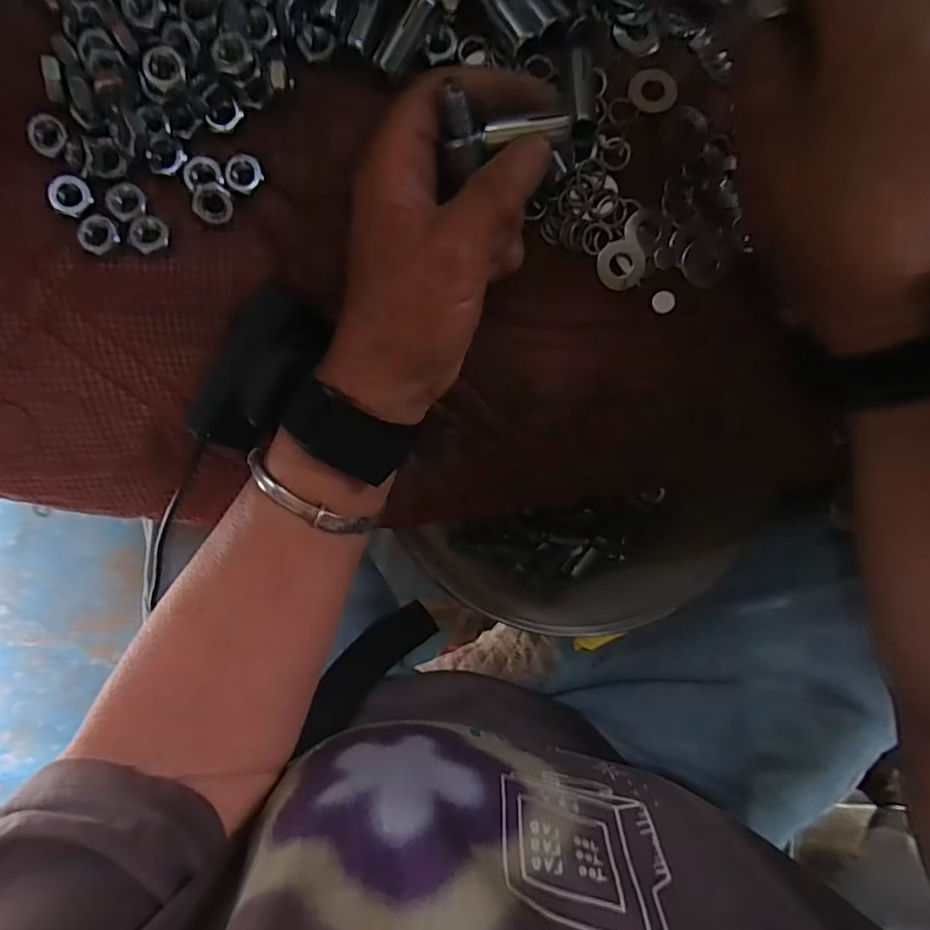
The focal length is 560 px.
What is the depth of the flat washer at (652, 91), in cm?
24.9
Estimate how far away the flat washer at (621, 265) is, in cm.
25.4
